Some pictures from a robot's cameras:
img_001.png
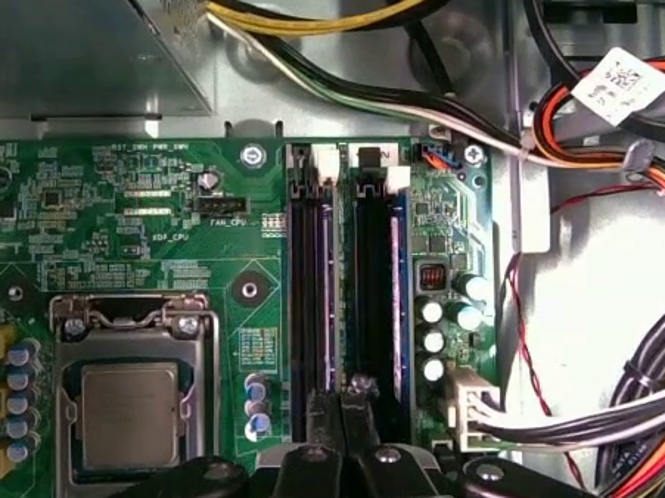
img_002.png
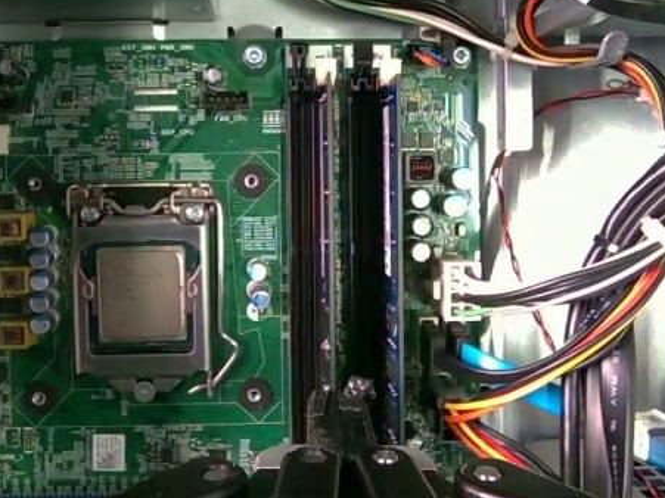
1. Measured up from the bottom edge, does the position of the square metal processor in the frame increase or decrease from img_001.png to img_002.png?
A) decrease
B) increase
B)
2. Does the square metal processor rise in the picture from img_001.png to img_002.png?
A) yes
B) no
A)
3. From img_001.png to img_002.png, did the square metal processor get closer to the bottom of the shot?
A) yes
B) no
B)
